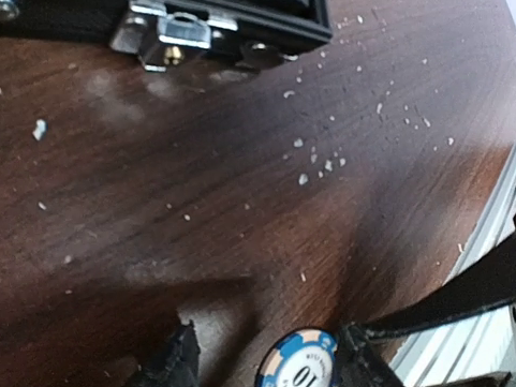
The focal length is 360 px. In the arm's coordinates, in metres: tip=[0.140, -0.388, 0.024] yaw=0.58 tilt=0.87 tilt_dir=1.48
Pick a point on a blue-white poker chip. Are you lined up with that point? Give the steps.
Blue-white poker chip: at (295, 373)
Spot straight below the gripper: (237, 331)
Gap right in the picture ≈ 0.025 m
Gap up in the picture ≈ -0.021 m
Picture right, in the arm's axes = (cos(yaw), sin(yaw)) = (cos(0.58), sin(0.58)) = (0.836, 0.548)
Picture up, in the arm's axes = (-sin(yaw), cos(yaw)) = (-0.548, 0.836)
Move = gap right * picture right + gap up * picture up = 0.025 * (0.836, 0.548) + (-0.021) * (-0.548, 0.836) = (0.032, -0.004) m
New position = tip + move = (0.140, -0.388) + (0.032, -0.004) = (0.172, -0.392) m
Distance to move = sqrt(0.032^2 + (-0.004)^2) = 0.032 m
Lined up (within 0.02 m)? 0.032 >= 0.02, so no
